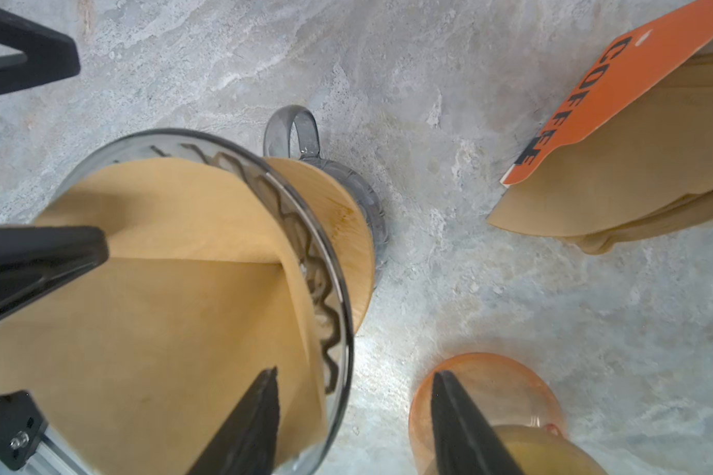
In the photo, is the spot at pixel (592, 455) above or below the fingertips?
The spot at pixel (592, 455) appears below the fingertips in the photo.
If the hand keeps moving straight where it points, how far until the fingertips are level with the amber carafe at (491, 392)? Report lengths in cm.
9.6 centimeters along the approach axis.
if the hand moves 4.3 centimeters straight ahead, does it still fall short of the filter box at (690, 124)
Yep.
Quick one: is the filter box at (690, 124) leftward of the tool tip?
Nope.
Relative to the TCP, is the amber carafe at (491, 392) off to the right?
Yep.
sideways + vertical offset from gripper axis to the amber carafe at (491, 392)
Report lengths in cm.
Move 9.8 centimeters to the right and 14.0 centimeters down.
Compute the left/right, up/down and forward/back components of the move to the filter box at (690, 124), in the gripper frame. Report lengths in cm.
In gripper coordinates, the offset from the fingertips to the filter box at (690, 124) is 15.1 centimeters to the right, 4.3 centimeters up and 8.7 centimeters forward.
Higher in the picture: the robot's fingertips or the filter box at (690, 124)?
The filter box at (690, 124) is higher in the picture.
